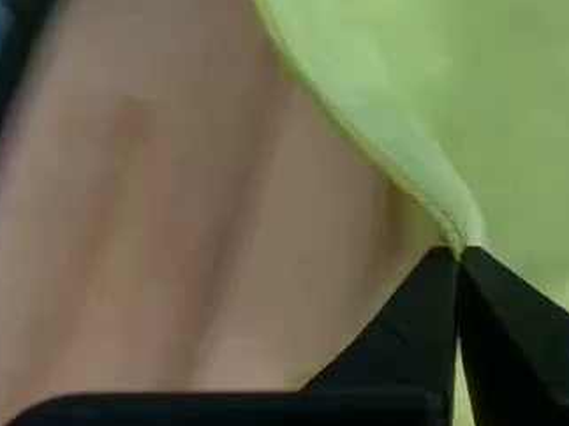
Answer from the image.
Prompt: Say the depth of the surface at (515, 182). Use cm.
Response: Seen from the camera, the surface at (515, 182) lies at a depth of 17.1 cm.

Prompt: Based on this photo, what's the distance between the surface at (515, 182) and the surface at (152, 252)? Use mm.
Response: As the crow flies, the surface at (515, 182) to the surface at (152, 252) is 123 mm.

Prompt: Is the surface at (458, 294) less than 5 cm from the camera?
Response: no

